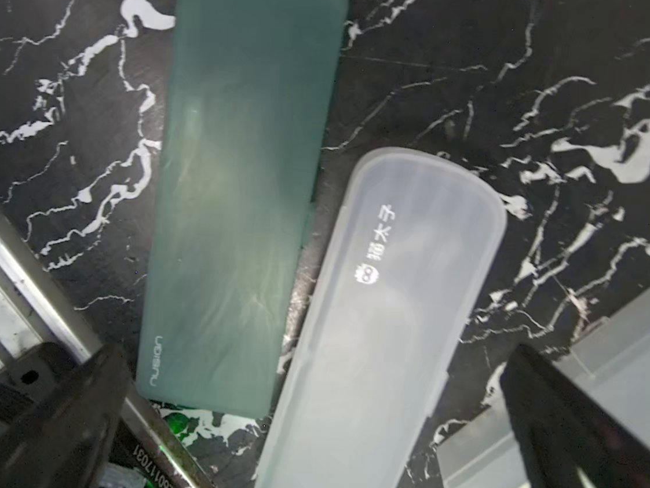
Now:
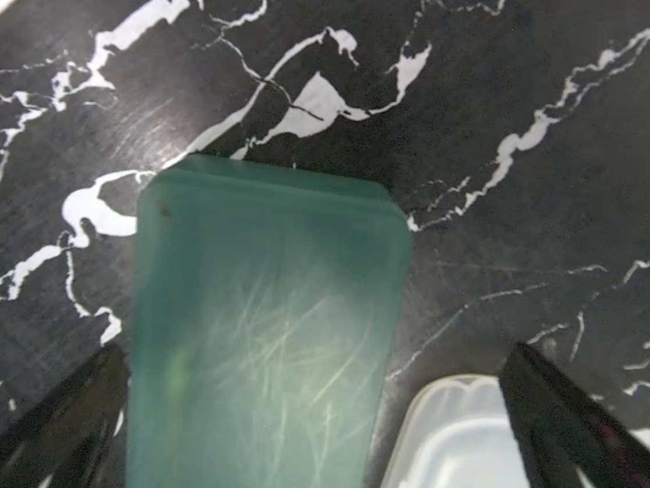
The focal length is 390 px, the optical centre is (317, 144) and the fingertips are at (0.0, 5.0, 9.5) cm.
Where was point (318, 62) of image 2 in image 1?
out of view
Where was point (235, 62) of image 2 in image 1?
out of view
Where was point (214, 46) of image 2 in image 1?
out of view
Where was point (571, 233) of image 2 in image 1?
[463, 40]
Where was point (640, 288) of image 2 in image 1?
[510, 84]
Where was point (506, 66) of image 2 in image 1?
out of view
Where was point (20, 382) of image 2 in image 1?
[80, 142]
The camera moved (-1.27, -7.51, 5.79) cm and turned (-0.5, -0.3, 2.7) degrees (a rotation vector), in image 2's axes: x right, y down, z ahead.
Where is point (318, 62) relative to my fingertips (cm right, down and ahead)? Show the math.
Match in image 1: out of view, so can't triangulate
Depth by eye ≈ 11.0 cm
Right of the camera = (x − centre x) × depth ÷ focal length = (318 − 317) × 11.0 ÷ 390 = 0.0 cm
Down from the camera = (y − centre y) × depth ÷ focal length = (62 − 144) × 11.0 ÷ 390 = -2.3 cm
From the fingertips = (right, down, depth) − fingertips = (0.0, -2.3, 11.0) − (0.0, 5.0, 9.5) = (0.0, -7.3, 1.5) cm
Between the fingers? no
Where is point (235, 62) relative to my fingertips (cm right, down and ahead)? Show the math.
Match in image 1: out of view, so can't triangulate
Depth by eye ≈ 11.1 cm
Right of the camera = (x − centre x) × depth ÷ focal length = (235 − 317) × 11.1 ÷ 390 = -2.3 cm
Down from the camera = (y − centre y) × depth ÷ focal length = (62 − 144) × 11.1 ÷ 390 = -2.3 cm
From the fingertips = (right, down, depth) − fingertips = (-2.3, -2.3, 11.1) − (0.0, 5.0, 9.5) = (-2.3, -7.3, 1.6) cm
Between the fingers? no
